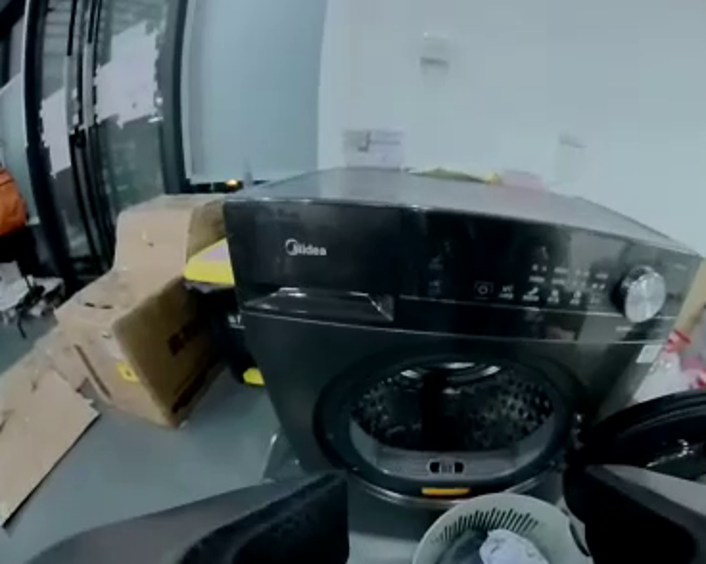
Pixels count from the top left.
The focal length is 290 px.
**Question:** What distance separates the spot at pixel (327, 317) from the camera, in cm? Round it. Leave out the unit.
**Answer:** 34

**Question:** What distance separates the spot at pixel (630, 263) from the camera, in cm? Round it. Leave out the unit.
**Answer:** 22

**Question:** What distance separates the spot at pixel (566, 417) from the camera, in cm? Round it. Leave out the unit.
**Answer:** 34

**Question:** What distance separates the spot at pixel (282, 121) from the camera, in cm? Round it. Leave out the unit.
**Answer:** 136

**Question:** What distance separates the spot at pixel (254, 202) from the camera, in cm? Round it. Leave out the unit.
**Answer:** 32

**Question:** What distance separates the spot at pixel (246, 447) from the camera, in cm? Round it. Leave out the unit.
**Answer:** 95

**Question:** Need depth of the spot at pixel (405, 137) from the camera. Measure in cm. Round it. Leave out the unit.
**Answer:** 62

